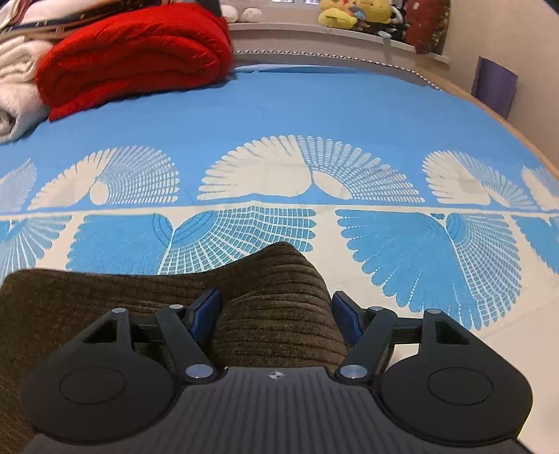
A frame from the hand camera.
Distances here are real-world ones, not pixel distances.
Q1. What distance separates the spot at (x=212, y=82) from the spot at (x=353, y=216)?
A1. 56.5 cm.

Q2. Depth reading at the spot at (x=353, y=216)?
A2. 27.5 cm.

Q3. Please verify whether the lens is less than 69 cm from the spot at (x=345, y=103). Yes or no?
A3. Yes.

Q4. If you measured straight from the spot at (x=119, y=152) to the spot at (x=213, y=169) with a ruler, what would you get?
A4. 19.5 cm.

Q5. Which is further into the scene, the spot at (x=119, y=152) or the spot at (x=212, y=82)?
A5. The spot at (x=212, y=82).

